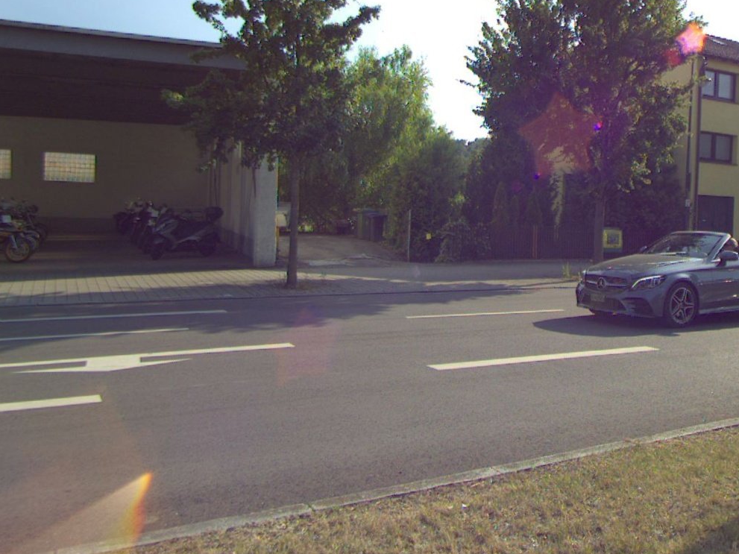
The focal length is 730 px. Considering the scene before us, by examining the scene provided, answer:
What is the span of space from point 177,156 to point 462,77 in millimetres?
20127

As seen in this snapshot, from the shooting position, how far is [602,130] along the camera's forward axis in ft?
58.8

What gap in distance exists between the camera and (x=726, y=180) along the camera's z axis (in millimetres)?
25641

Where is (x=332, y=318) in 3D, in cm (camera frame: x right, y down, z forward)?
(-48, 55, 1048)

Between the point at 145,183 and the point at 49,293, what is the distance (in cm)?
2364

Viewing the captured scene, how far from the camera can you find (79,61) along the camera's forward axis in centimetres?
2049

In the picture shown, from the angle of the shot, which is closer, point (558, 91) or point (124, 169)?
point (558, 91)

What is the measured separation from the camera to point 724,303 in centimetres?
1076

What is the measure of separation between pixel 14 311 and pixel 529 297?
813 centimetres

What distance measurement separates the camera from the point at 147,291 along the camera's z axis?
1348 cm

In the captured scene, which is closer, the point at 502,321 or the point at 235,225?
the point at 502,321

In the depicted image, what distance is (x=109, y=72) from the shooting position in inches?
821

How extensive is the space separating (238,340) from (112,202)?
94.4ft

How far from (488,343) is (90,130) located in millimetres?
30734

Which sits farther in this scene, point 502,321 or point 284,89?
point 284,89

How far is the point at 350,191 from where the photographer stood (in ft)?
94.6

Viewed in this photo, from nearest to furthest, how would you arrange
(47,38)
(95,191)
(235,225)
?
(47,38)
(235,225)
(95,191)

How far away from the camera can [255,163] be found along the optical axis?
18380 millimetres

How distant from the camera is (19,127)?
1344 inches

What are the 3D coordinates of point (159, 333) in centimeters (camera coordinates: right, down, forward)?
(-246, 63, 923)

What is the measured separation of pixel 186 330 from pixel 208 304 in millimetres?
2698

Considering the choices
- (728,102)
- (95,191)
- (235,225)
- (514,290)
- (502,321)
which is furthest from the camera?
(95,191)

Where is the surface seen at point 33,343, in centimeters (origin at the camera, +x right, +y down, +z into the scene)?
(-360, 67, 863)
